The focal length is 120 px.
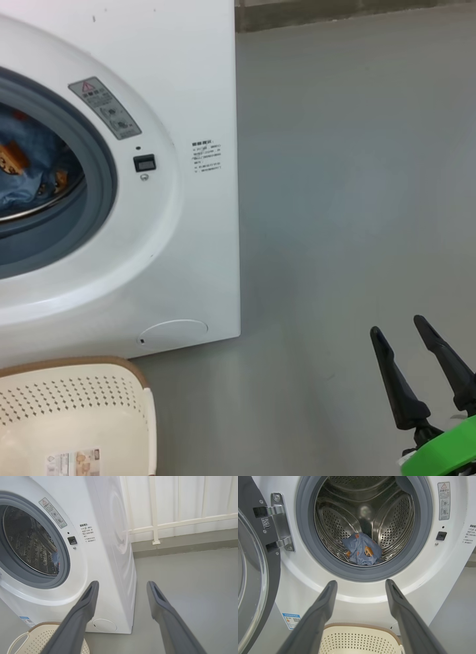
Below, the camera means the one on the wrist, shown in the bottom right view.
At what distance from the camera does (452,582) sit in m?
0.340

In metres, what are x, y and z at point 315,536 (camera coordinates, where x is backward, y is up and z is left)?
(-0.330, 0.078, 0.111)

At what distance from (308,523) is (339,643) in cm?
43.4

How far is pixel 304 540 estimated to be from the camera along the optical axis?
0.308 metres

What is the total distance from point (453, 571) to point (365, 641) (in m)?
0.385

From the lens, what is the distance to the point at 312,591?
38.6 centimetres

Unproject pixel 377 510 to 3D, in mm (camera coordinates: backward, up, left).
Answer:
(-540, 247, -93)

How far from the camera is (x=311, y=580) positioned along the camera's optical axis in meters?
0.378

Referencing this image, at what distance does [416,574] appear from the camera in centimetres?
35.1

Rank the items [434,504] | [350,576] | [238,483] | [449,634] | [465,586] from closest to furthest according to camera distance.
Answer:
[238,483] < [434,504] < [350,576] < [449,634] < [465,586]

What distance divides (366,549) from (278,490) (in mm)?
321

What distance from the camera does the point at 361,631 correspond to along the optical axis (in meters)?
0.436

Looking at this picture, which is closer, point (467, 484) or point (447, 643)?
point (467, 484)

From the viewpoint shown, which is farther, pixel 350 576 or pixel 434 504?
pixel 350 576

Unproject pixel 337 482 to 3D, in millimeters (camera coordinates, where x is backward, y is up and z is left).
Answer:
(-477, 329, 79)

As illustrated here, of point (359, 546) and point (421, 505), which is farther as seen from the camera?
point (359, 546)

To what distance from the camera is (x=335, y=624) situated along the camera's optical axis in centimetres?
42.8

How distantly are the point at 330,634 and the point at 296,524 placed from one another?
1.230 ft

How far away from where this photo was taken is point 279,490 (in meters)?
0.247

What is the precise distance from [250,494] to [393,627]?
55.7 cm

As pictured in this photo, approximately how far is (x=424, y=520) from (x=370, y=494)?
32.3 cm

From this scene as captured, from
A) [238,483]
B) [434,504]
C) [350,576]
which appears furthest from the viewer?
[350,576]

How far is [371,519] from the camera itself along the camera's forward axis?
0.564 meters
